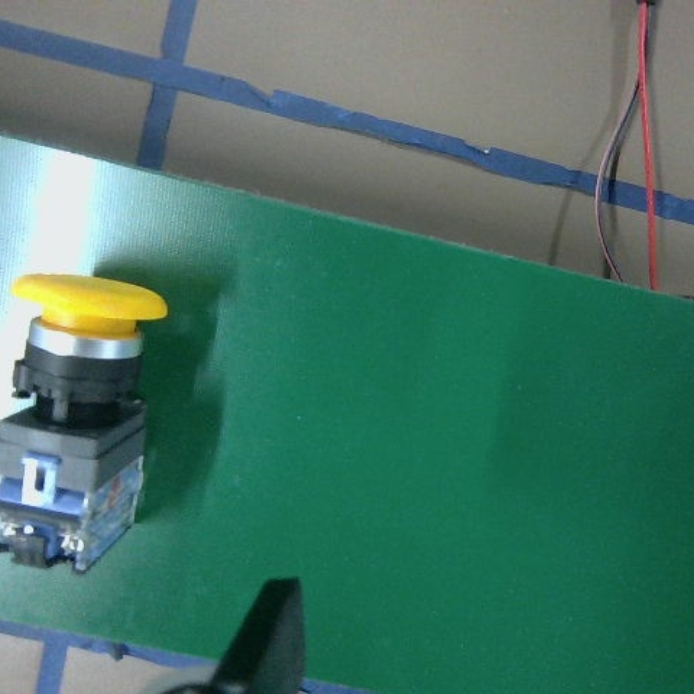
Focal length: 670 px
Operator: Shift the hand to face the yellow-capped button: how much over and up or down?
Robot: Left by 106 mm and up by 66 mm
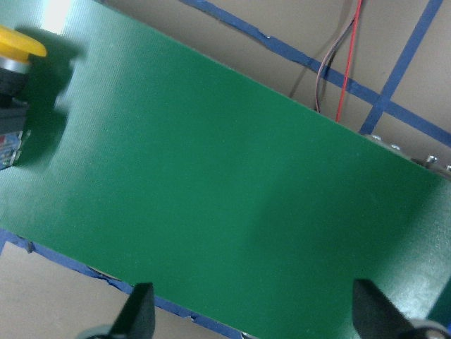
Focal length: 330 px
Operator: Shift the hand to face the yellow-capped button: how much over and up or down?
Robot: Left by 116 mm and up by 118 mm
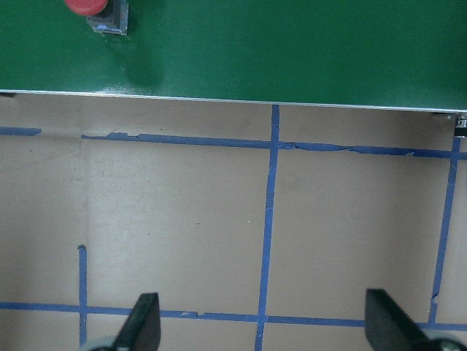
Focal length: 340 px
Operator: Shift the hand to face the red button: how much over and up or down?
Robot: Left by 139 mm and up by 184 mm
